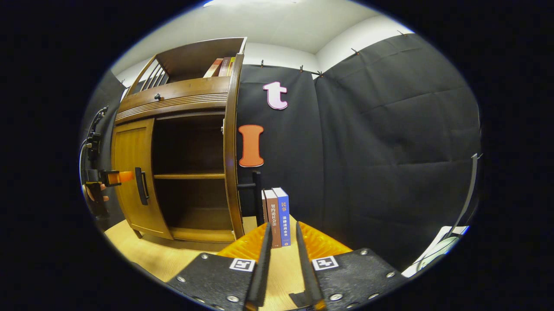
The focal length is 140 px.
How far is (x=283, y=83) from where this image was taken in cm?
104.5

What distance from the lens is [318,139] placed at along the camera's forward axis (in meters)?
1.069

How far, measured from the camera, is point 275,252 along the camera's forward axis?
0.472 m

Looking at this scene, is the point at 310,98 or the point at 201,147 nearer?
the point at 201,147

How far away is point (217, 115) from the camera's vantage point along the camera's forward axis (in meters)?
0.419

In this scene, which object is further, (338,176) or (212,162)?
(338,176)

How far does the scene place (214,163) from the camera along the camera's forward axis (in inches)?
28.25

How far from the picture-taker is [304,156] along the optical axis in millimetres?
1042

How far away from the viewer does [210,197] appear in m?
0.711

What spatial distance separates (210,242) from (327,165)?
96.3 cm

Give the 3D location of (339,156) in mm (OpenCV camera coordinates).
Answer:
(436, -17, 920)

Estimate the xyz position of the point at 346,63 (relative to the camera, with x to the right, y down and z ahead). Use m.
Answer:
(0.539, -0.854, 0.747)

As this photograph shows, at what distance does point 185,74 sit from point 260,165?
3.311 feet

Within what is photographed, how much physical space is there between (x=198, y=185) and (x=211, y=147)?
0.265 metres

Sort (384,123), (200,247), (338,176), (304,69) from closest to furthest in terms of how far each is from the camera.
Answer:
(200,247) < (384,123) < (338,176) < (304,69)

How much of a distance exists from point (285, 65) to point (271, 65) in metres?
0.228

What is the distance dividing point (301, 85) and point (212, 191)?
1.190 metres

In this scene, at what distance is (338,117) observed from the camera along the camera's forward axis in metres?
0.923

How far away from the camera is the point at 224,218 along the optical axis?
23.53 inches

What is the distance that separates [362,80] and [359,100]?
0.176 meters

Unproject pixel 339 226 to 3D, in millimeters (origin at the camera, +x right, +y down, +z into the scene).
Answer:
(453, 573, 839)

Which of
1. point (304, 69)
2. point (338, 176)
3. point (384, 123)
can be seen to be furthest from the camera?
point (304, 69)

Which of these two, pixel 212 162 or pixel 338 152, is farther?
pixel 338 152
